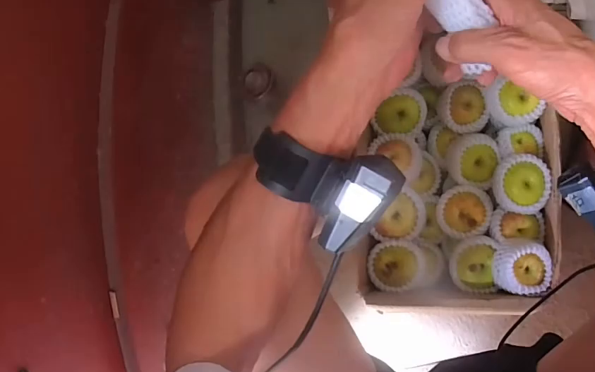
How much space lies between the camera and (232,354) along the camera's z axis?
1.011 ft

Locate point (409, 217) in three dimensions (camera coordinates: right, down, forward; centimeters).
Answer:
(15.2, 4.3, 57.9)

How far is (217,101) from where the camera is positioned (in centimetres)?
87.4

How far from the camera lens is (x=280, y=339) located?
35.1 centimetres

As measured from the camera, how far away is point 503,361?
512mm

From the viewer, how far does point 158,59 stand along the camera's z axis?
0.69 metres

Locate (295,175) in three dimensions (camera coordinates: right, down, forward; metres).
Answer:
(-0.001, -0.007, 0.270)

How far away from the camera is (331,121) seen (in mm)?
270

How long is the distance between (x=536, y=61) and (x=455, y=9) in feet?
0.22

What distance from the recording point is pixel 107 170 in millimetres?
548

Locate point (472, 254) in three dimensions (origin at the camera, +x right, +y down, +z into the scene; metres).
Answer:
(0.232, 0.090, 0.540)

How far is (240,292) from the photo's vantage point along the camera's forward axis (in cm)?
29.4

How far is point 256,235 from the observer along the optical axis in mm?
288
